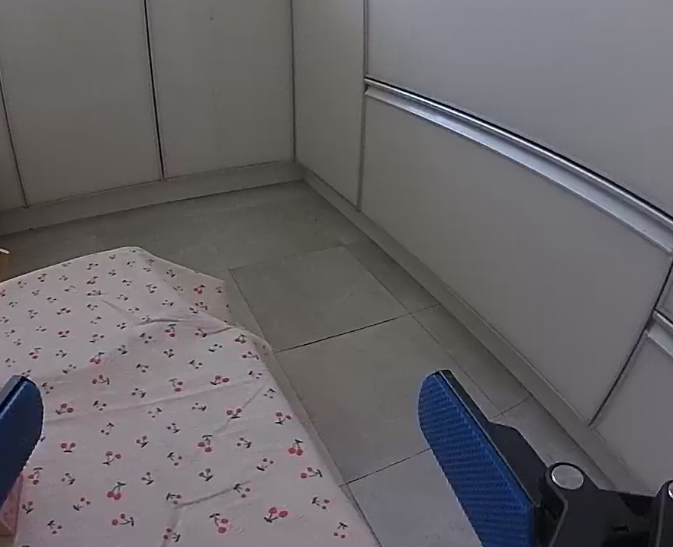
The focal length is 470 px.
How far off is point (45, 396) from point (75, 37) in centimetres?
96.2

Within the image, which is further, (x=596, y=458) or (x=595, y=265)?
(x=596, y=458)

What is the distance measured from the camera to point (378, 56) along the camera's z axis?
2.915ft

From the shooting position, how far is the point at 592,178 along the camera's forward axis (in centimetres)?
53.5

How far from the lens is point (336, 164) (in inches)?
46.23

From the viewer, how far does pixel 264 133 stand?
1316 mm

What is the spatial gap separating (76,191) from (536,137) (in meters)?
1.13

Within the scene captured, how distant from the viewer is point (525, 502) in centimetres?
7.2

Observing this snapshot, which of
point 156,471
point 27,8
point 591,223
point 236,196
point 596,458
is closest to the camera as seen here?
point 156,471

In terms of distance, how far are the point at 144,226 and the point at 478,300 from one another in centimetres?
88.5

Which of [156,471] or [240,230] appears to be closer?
[156,471]

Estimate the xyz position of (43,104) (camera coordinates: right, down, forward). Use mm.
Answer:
(-723, -433, 965)

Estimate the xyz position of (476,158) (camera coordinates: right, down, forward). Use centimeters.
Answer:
(23.4, -18.1, 73.0)

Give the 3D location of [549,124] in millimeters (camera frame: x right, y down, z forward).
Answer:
(302, -194, 580)

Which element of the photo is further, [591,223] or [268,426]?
[591,223]

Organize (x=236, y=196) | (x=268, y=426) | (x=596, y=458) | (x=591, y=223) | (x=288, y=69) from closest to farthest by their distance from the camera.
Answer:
(x=268, y=426) < (x=591, y=223) < (x=596, y=458) < (x=288, y=69) < (x=236, y=196)

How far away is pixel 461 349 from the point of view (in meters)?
0.87

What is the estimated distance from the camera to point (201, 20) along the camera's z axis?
1.06 metres

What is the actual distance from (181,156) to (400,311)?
0.74 meters

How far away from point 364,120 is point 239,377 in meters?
0.74

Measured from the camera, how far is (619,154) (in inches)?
19.24

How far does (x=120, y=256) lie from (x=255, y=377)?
0.28m

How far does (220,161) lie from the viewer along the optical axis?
1301mm
